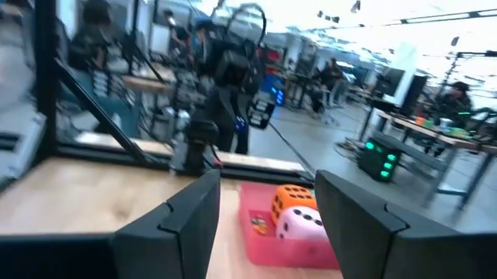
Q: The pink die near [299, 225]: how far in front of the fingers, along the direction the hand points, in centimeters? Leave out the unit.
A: 27.4
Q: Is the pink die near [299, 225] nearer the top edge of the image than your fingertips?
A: no
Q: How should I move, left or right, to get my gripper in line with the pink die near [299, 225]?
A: right
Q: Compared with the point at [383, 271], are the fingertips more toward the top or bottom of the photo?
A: top
